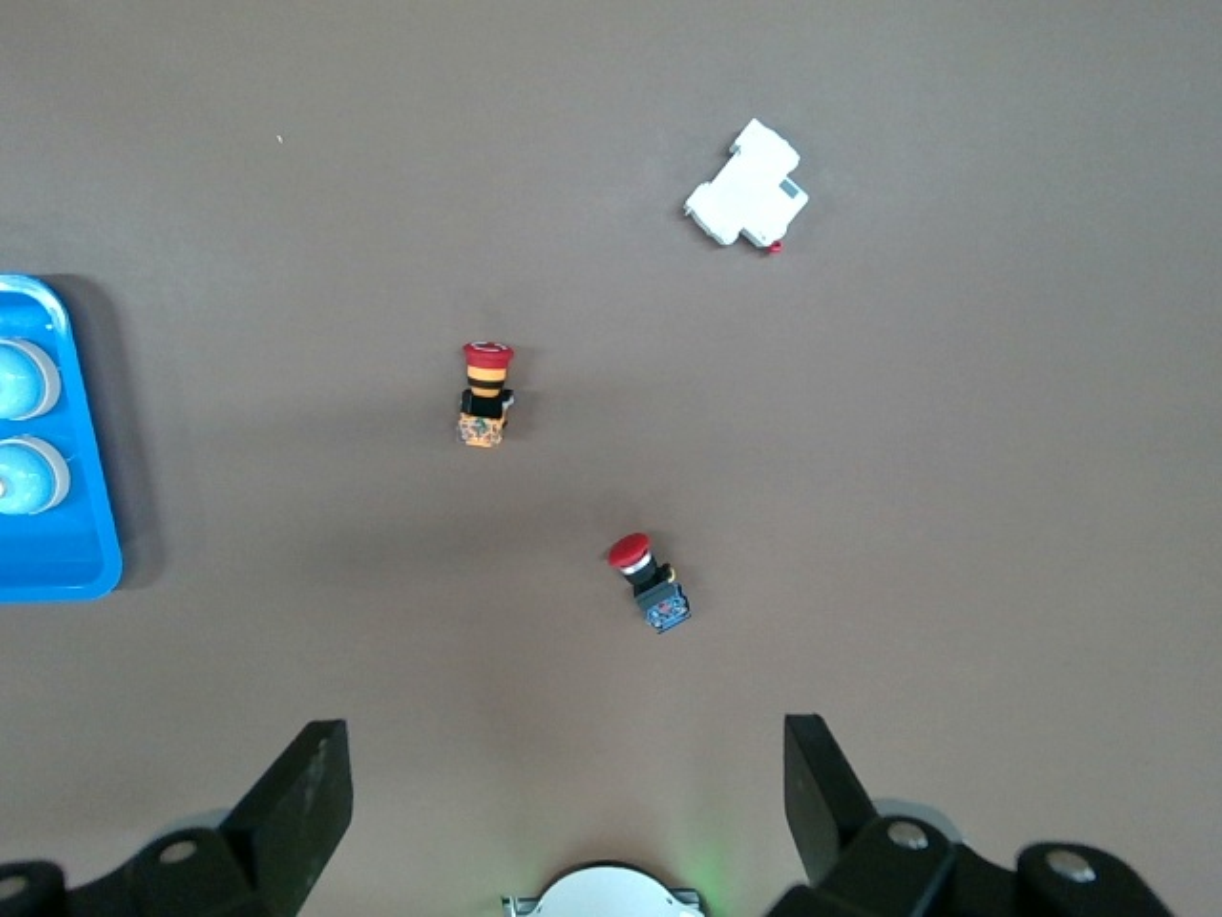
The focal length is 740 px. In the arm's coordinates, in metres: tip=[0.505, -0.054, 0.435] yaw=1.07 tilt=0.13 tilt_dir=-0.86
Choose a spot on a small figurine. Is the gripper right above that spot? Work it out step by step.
Small figurine: at (659, 597)
Where the gripper would land: (620, 406)
Error right in the picture ≈ 0.030 m
Error up in the picture ≈ -0.151 m
Picture right, in the arm's axes = (cos(yaw), sin(yaw)) = (cos(1.07), sin(1.07)) = (0.480, 0.877)
Picture up, in the arm's axes = (-sin(yaw), cos(yaw)) = (-0.877, 0.480)
Move = error right × picture right + error up × picture up = 0.030 × (0.480, 0.877) + (-0.151) × (-0.877, 0.480) = (0.147, -0.046) m
Target = tip + move = (0.505, -0.054) + (0.147, -0.046) = (0.652, -0.100) m
Distance to move = √(0.147² + (-0.046)²) = 0.154 m
Lined up (within 0.02 m)? 0.154 ≥ 0.02, so no
